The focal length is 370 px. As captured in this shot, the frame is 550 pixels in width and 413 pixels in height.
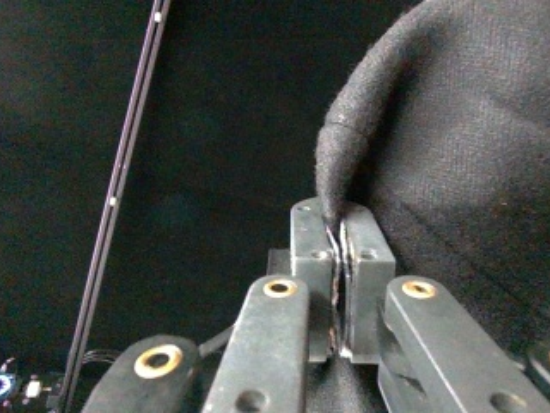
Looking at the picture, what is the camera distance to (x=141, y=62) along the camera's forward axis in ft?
3.560

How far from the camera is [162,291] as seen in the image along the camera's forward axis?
1301 millimetres

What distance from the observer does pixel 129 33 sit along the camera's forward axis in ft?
3.518

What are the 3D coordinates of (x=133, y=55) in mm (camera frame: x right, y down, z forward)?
(-404, -431, 1087)

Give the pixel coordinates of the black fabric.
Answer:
(525, 172)

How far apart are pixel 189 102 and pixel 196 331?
0.804 meters

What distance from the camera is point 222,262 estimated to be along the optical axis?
1.329m

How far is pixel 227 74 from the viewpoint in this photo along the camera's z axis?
1173 millimetres

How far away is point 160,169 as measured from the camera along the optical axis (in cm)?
119.2

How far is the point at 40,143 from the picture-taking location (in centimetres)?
108.3

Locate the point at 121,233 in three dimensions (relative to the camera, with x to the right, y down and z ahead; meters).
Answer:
(-0.484, 0.084, 1.207)

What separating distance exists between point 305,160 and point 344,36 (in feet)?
1.414

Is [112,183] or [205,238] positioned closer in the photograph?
[112,183]

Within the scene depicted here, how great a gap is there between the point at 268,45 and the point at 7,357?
1282mm

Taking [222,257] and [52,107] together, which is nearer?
[52,107]

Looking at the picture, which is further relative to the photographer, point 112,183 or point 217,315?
point 217,315

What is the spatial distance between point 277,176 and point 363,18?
0.601m

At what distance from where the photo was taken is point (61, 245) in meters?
1.168
